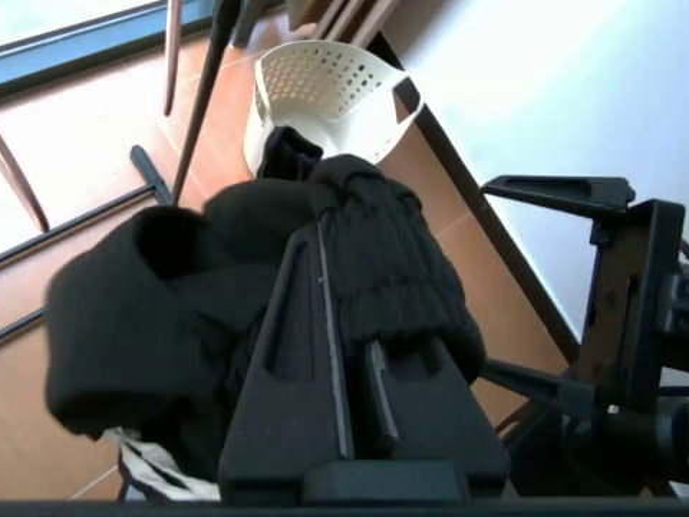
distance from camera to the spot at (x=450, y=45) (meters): 1.52
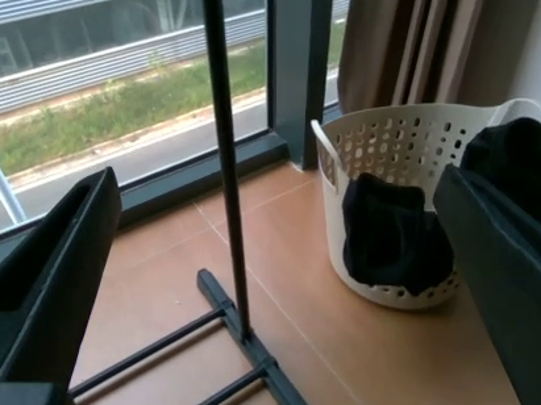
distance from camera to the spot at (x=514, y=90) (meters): 1.26
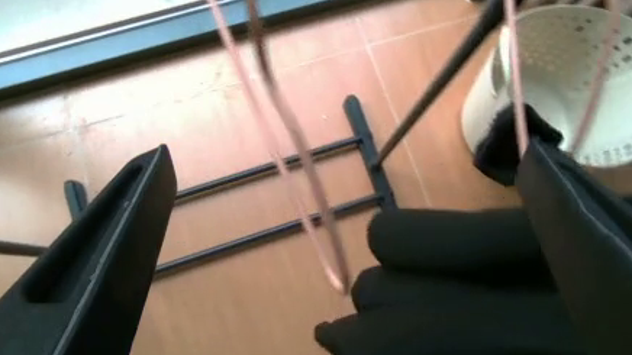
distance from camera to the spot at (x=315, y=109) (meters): 1.31
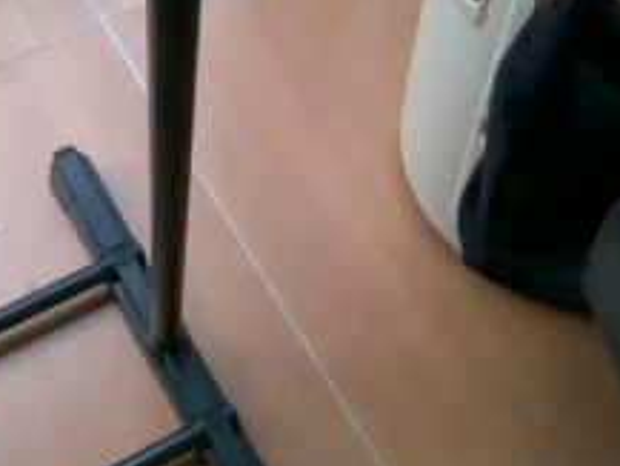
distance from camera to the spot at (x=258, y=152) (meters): 0.90
